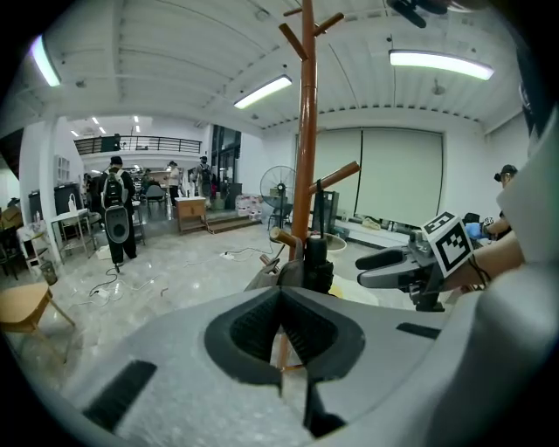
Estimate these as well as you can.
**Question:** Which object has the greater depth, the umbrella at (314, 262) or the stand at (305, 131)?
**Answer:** I'd go with the umbrella.

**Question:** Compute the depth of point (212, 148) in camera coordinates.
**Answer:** That's 6.7 m.

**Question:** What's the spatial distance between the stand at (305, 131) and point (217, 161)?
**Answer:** Looks like 7.6 m.

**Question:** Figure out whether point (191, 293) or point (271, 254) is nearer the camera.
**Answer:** Point (191, 293) is closest.

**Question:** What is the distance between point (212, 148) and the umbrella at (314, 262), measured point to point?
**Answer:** Best guess: 8.7 m.

